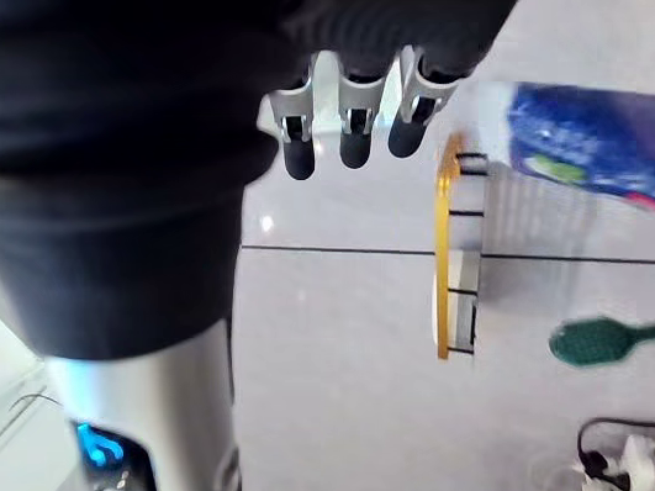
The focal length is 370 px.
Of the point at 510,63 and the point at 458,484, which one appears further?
the point at 458,484

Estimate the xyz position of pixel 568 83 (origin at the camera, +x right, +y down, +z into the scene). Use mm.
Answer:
(244, -165, 393)

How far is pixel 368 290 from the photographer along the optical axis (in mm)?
653

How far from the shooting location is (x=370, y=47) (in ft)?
0.23

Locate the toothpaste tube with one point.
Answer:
(618,153)

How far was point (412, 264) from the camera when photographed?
0.59 m

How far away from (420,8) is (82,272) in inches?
2.75

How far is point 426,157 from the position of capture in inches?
19.18

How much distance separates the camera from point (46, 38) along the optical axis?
0.04 metres

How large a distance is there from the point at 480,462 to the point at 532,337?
1.381 feet

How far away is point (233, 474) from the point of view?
0.258ft

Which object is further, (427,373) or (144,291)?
(427,373)

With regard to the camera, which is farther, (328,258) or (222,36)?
(328,258)

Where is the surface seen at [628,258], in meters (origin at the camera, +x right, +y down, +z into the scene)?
(0.369, 0.016, 0.473)

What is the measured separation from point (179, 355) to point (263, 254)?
639 mm

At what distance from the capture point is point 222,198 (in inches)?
2.41

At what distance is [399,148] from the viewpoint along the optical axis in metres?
0.20

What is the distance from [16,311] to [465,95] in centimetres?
46.1
